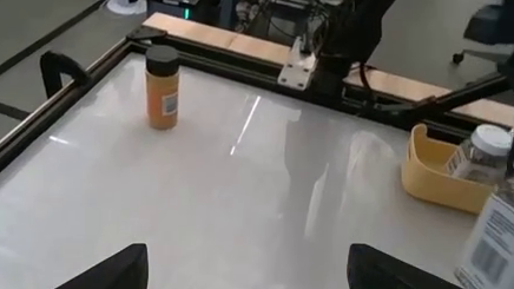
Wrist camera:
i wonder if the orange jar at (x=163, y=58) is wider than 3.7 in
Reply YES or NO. NO
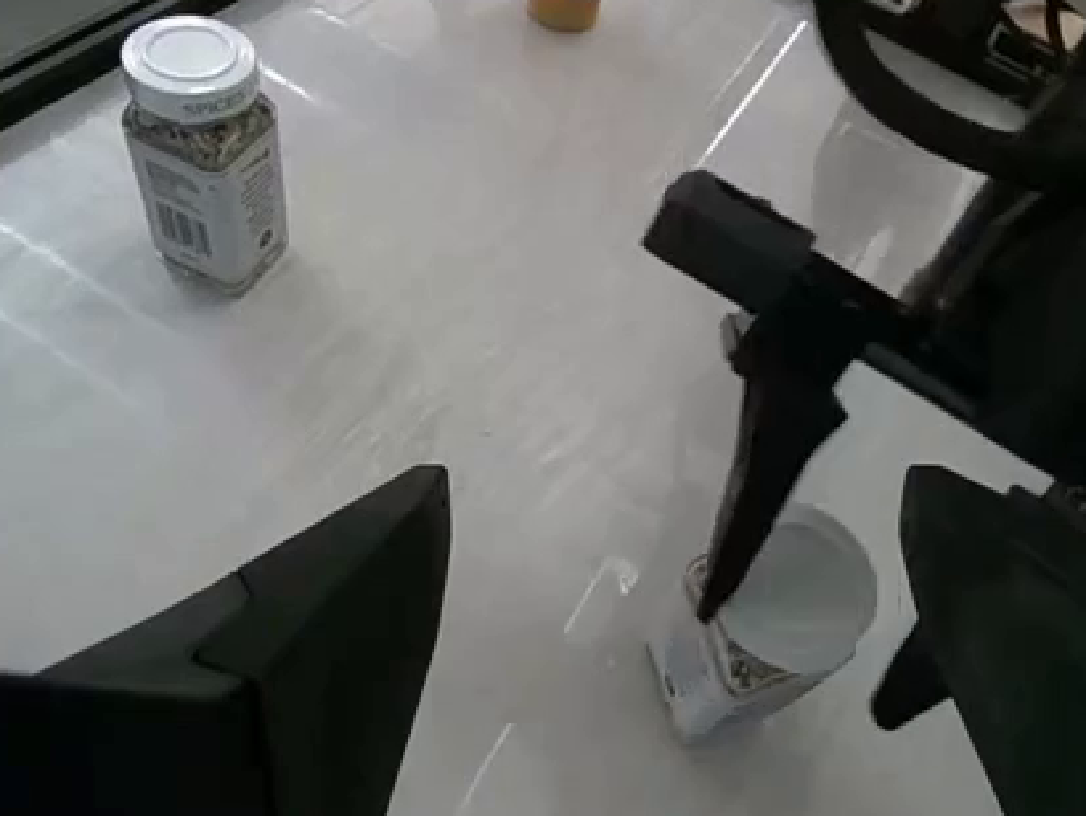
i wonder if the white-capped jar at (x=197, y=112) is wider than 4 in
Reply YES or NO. NO
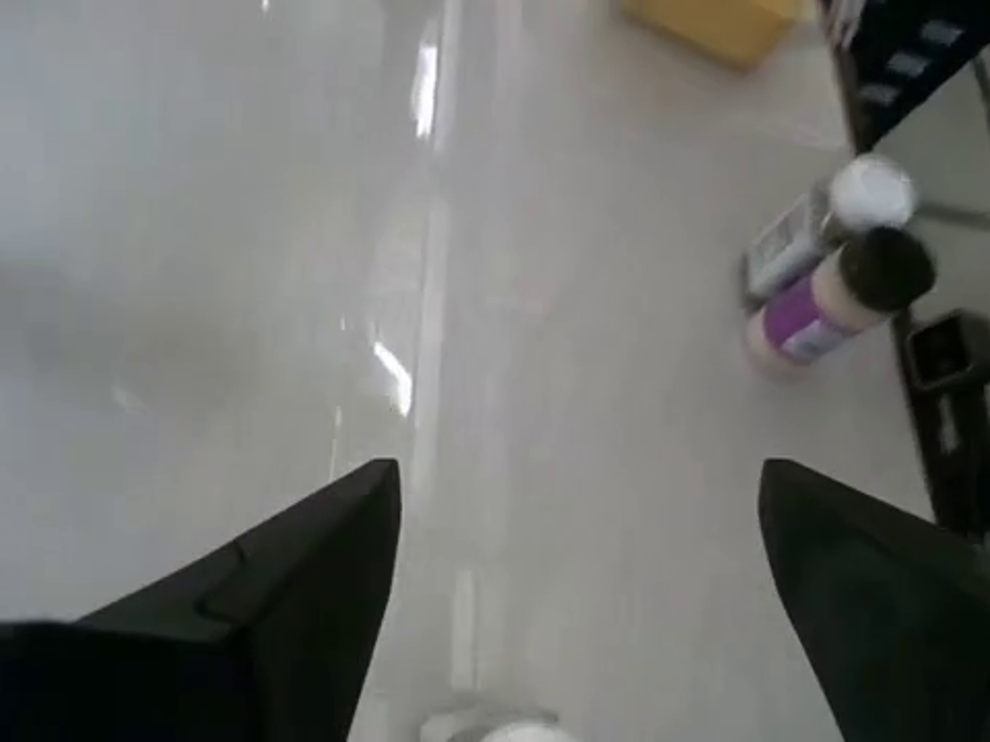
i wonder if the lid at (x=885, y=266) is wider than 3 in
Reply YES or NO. NO
